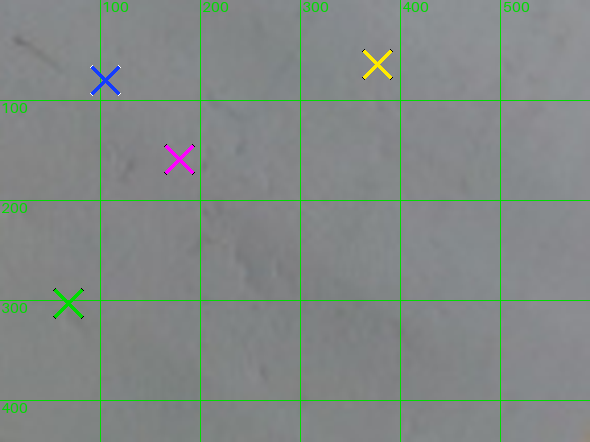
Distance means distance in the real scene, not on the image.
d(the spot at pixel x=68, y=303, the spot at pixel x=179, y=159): 4.8 cm
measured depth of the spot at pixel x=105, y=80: 23.5 cm
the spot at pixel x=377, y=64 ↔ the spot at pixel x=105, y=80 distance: 7.3 cm
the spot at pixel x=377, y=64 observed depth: 24.9 cm
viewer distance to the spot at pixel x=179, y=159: 23.7 cm
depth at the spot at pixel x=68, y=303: 22.9 cm
